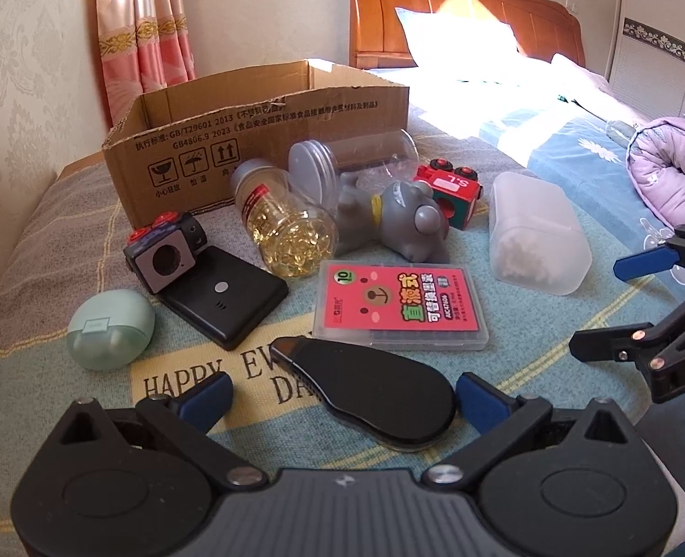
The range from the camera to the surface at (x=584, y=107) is 1185 mm.
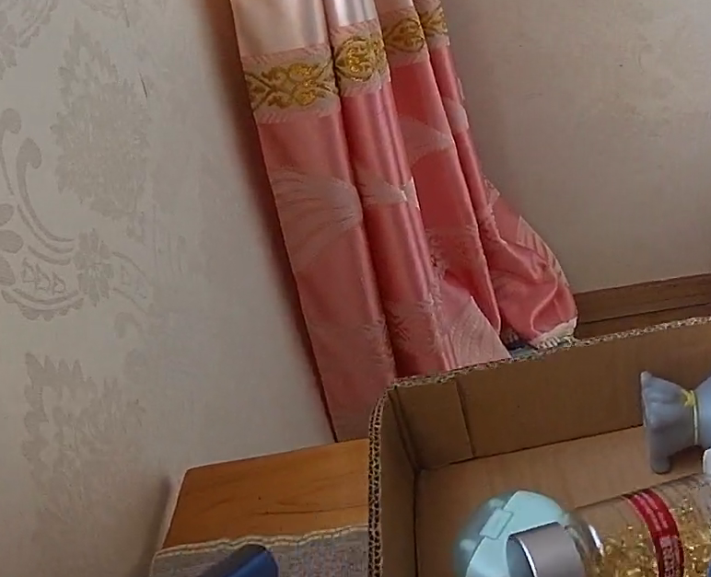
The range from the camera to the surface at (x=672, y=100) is 1241 mm.
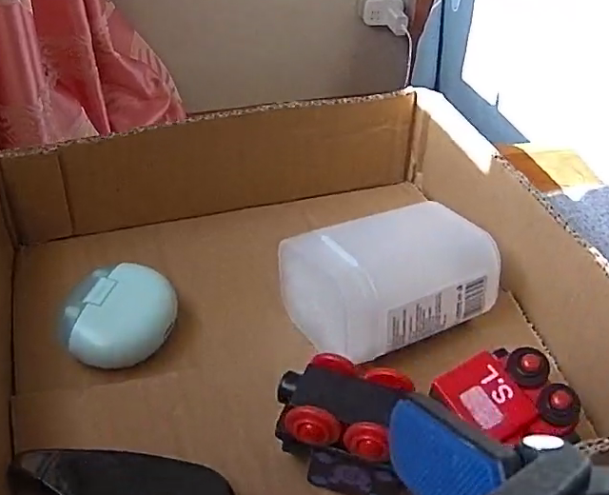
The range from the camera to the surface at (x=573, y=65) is 974 mm.
